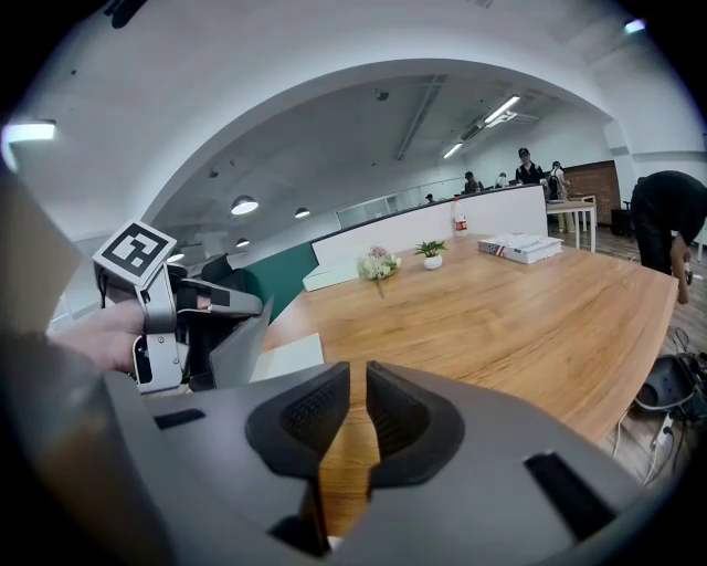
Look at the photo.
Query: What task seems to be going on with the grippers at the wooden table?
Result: Someone seems to be using hand-held grippers to handle items on the table.
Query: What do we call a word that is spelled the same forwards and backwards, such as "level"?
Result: A word that reads the same in both directions is called a palindrome.
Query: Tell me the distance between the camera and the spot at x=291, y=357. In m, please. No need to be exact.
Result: 0.3 m
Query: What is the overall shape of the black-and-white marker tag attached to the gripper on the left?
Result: Square
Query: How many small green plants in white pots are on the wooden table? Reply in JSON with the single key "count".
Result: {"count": 1}
